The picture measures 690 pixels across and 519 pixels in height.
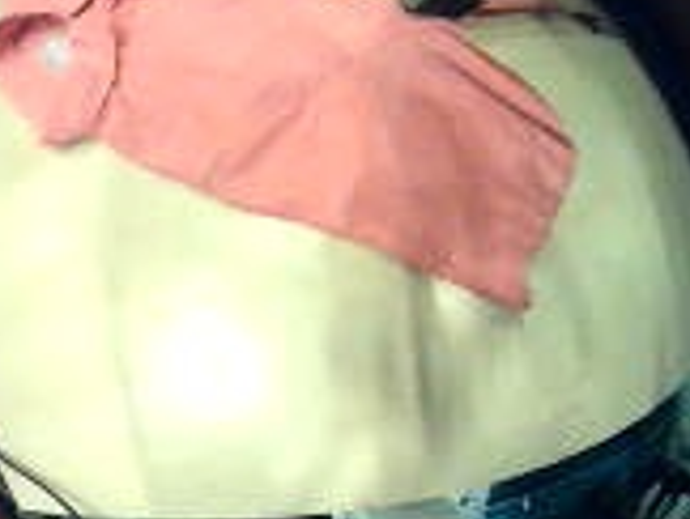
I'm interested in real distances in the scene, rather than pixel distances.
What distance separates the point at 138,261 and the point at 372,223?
0.150 metres

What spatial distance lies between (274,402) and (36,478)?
27.5 cm

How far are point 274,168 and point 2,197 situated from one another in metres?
0.240

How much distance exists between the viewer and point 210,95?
199 millimetres

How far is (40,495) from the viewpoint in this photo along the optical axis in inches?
6.25

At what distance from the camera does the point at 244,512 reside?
0.610 feet

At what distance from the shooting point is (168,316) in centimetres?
18.8

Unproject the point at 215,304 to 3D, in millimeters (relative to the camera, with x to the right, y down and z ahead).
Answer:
(-79, 26, 192)

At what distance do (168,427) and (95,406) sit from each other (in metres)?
0.069

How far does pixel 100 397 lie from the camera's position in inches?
7.01

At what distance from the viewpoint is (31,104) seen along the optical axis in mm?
187

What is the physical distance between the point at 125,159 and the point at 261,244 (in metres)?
0.114

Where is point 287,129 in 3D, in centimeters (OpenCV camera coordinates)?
(-2.8, -7.9, 20.1)

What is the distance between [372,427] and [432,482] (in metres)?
0.063

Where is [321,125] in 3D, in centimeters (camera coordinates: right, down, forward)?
(-0.8, -8.0, 20.3)

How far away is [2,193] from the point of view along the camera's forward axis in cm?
18.0

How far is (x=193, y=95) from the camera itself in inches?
7.80

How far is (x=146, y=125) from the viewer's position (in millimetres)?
193
